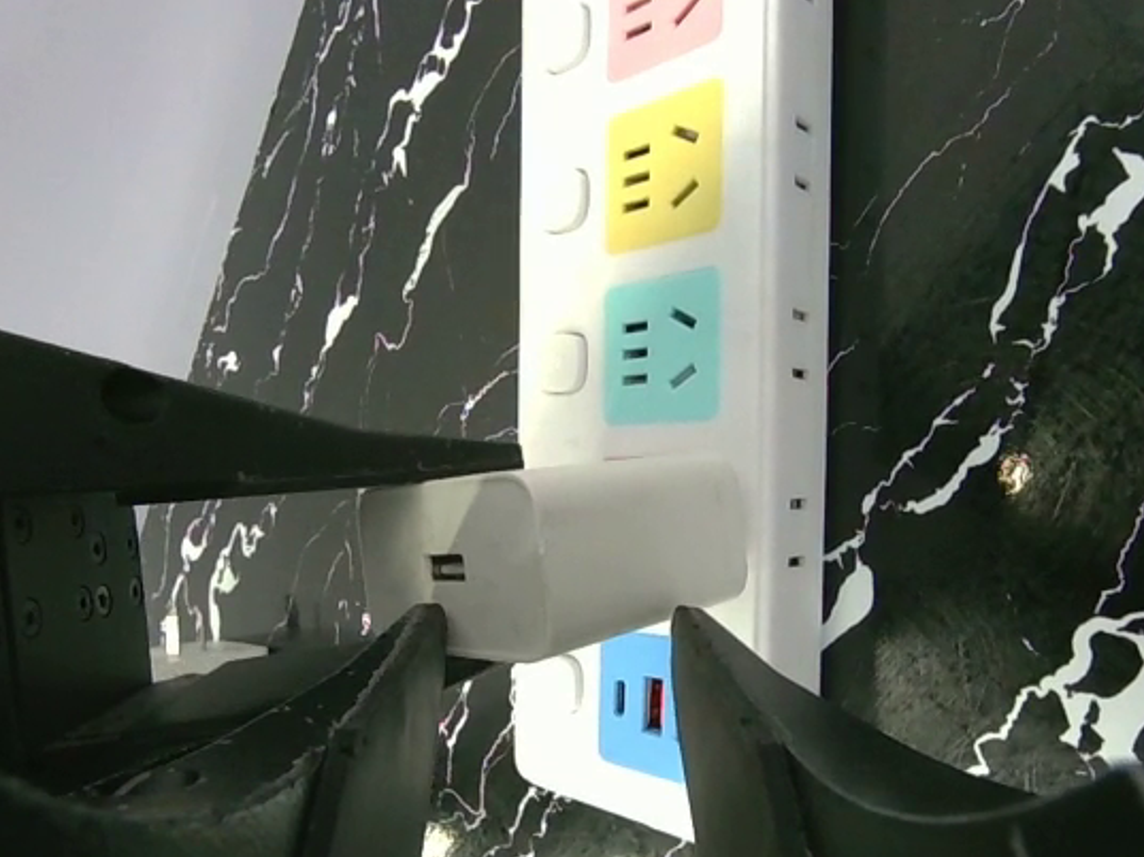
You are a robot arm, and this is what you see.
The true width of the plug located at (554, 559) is 3 centimeters.
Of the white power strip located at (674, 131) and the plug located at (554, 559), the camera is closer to the plug.
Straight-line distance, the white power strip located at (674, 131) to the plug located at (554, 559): 11 centimeters.
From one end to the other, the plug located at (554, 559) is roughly 8 centimeters.
